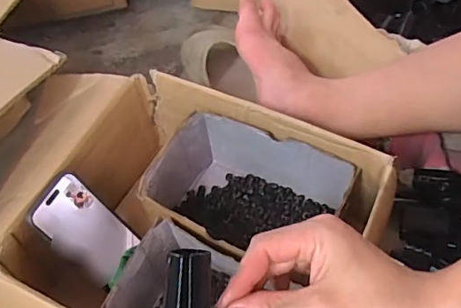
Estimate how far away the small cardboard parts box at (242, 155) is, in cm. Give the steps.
Edges: (144, 173), (356, 176)
Physical size across the line of sight ≈ 24.8 cm
Size in pixels = √((356 − 144)² + (176 − 173)²) = 212 px
Focal length ≈ 520 px
Distance from the camera = focal length × physical size ÷ size in pixels = 520 × 24.8 ÷ 212 = 60.8 cm
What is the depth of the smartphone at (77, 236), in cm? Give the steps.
Edges: (43, 194), (119, 268)
Physical size across the line of sight ≈ 11.5 cm
Size in pixels = √((119 − 43)² + (268 − 194)²) = 106 px
Distance from the camera = focal length × physical size ÷ size in pixels = 520 × 11.5 ÷ 106 = 56.4 cm
